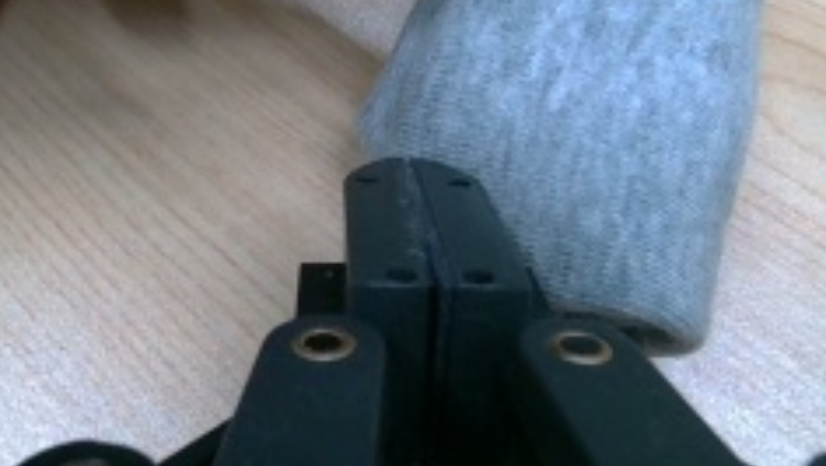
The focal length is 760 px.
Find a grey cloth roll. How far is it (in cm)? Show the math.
Pixel: (593, 110)
Opposite edges: (406, 22), (754, 101)
Size in pixels = sqrt((754 - 406)**2 + (101 - 22)**2) = 357 px
True size ~ 4.6 cm
Depth = focal length * true size / size in pixels = 760 * 4.6 / 357 = 9.8 cm
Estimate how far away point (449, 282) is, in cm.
7.3
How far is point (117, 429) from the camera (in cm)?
10.5
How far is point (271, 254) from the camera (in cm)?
11.6
